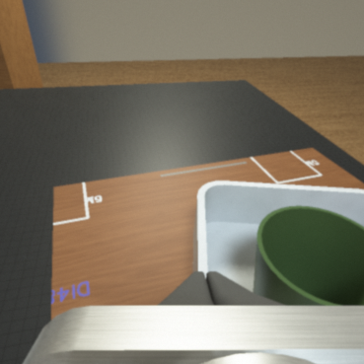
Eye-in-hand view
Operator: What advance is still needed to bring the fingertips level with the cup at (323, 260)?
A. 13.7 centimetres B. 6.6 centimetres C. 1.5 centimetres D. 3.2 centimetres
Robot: B. 6.6 centimetres
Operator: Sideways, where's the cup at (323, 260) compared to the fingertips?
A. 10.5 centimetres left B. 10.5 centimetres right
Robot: B. 10.5 centimetres right
